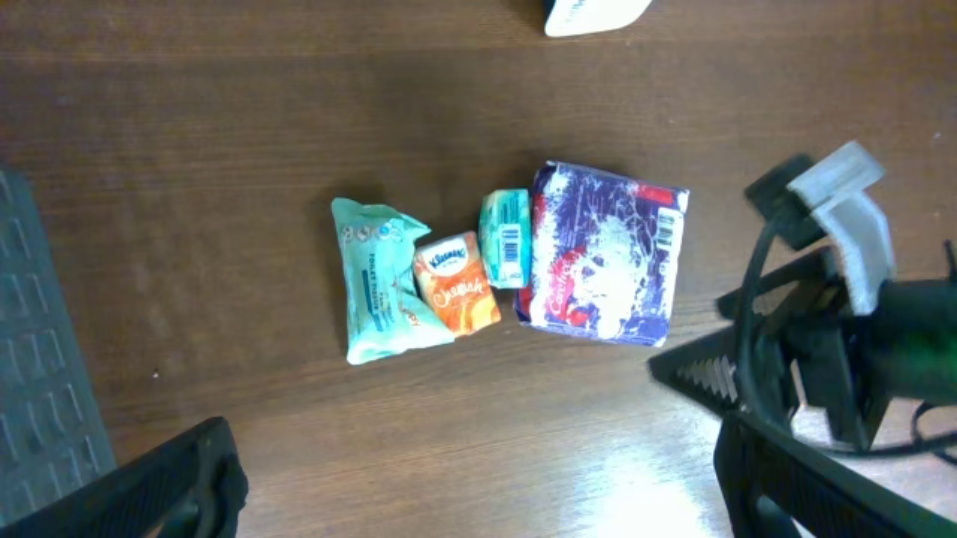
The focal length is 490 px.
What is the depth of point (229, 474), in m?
0.09
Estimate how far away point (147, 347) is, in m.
0.36
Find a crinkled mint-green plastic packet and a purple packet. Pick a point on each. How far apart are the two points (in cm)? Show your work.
Crinkled mint-green plastic packet: pixel (394, 323), depth ≈ 35.5 cm
Purple packet: pixel (595, 296), depth ≈ 36.9 cm
Gap across the image ≈ 15.2 cm
Depth gap = 36.9 - 35.5 = 1.4 cm
Straight-line distance = √(gap across the image² + depth gap²) = √(15.2² + 1.4²) = 15.3 cm
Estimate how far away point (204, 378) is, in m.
0.37
